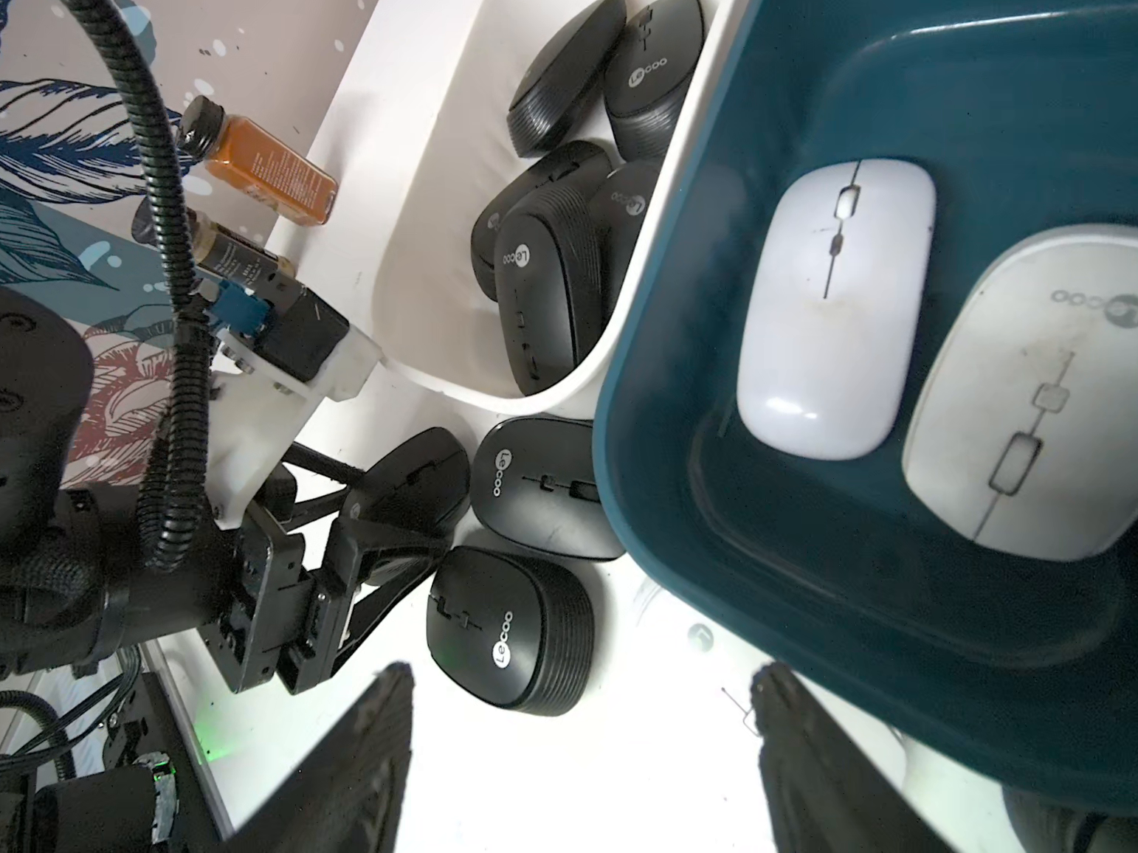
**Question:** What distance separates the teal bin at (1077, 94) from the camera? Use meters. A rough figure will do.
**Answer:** 0.18 m

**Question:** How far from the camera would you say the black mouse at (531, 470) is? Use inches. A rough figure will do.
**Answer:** 9 in

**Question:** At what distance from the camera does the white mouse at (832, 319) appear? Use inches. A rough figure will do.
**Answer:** 7 in

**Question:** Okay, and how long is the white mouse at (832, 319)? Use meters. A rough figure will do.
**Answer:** 0.11 m

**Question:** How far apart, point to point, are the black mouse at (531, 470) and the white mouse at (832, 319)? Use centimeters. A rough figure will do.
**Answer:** 13 cm

